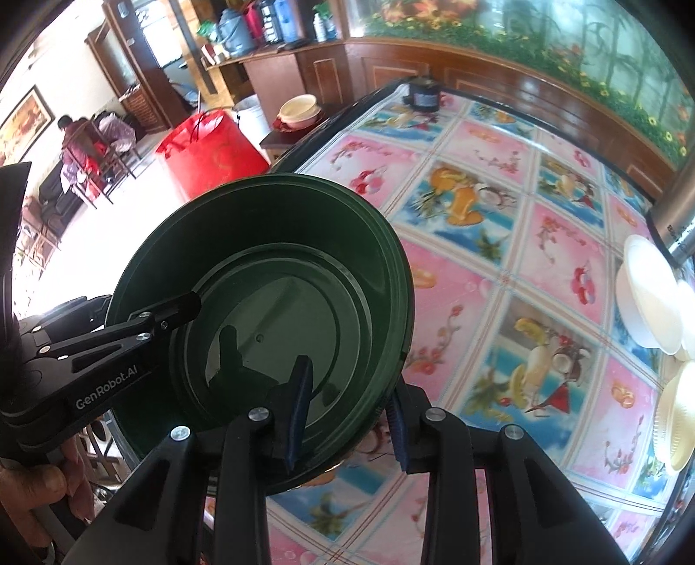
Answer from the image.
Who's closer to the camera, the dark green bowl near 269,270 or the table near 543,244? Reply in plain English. When the dark green bowl near 269,270 and the table near 543,244 are compared by distance to the camera, the closer is the dark green bowl.
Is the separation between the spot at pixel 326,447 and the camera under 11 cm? yep
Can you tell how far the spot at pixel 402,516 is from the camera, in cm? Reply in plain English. Along the camera's viewing axis, the spot at pixel 402,516 is 15.3 cm out.
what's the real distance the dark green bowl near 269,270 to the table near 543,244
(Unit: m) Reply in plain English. Taking depth into account, the dark green bowl near 269,270 and the table near 543,244 are 0.279 m apart.
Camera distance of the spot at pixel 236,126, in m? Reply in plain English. From the lens, the spot at pixel 236,126 is about 0.490 m away.
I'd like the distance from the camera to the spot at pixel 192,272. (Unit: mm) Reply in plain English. The z-distance from the camera to the spot at pixel 192,272 is 167 mm.
